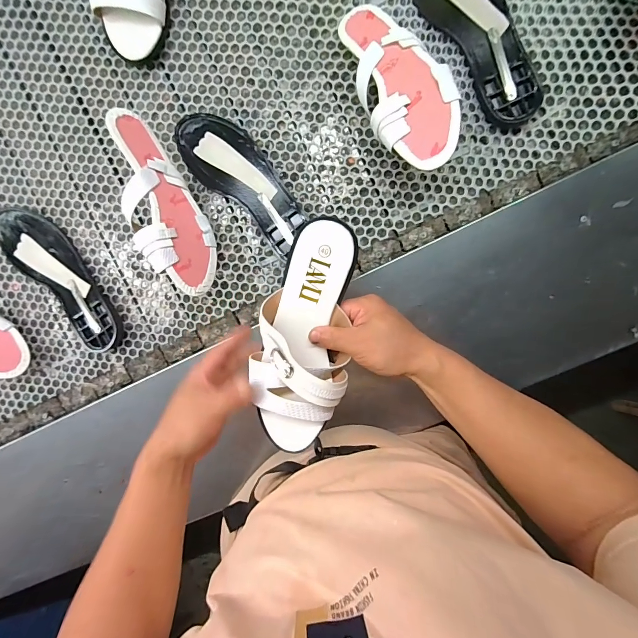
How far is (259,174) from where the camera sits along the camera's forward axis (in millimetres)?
473

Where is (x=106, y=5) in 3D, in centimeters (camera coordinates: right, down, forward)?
(-27.2, -40.0, 43.4)

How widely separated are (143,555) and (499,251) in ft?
1.721

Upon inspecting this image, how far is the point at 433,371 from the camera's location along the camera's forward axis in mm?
337

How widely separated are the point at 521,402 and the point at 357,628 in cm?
22.6

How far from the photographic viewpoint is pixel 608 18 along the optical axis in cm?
42.2

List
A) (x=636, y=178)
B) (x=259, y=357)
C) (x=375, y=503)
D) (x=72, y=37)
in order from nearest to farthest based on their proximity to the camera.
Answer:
(x=375, y=503) < (x=259, y=357) < (x=636, y=178) < (x=72, y=37)

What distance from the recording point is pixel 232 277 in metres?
0.504

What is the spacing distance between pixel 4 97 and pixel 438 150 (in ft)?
1.999

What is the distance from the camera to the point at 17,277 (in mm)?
527

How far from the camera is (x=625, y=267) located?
44.8 cm

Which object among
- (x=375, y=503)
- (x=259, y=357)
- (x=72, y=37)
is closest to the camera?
(x=375, y=503)

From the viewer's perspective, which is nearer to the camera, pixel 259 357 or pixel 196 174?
pixel 259 357

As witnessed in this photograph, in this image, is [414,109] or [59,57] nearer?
[414,109]

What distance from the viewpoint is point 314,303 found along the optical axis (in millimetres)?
353

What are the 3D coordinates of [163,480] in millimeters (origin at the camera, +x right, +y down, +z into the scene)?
(-155, 160, 343)

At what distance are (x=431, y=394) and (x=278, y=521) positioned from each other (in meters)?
0.184

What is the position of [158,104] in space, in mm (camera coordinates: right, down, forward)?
(-225, -299, 477)

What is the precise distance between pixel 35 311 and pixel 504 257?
69.8cm

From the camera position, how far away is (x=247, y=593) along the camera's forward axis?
0.265m

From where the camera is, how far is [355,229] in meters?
0.476

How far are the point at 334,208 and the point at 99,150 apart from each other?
0.350 m

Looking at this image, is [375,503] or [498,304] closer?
[375,503]
